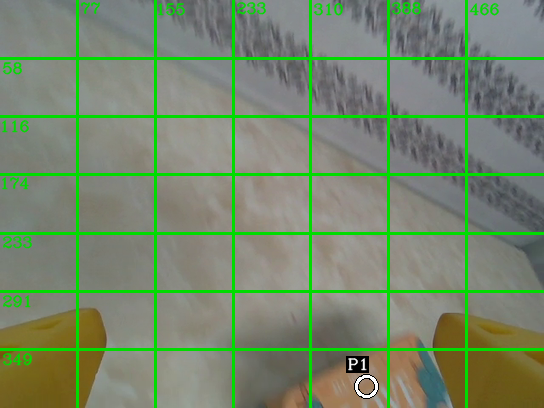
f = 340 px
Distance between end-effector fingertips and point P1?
~20.3 centimetres
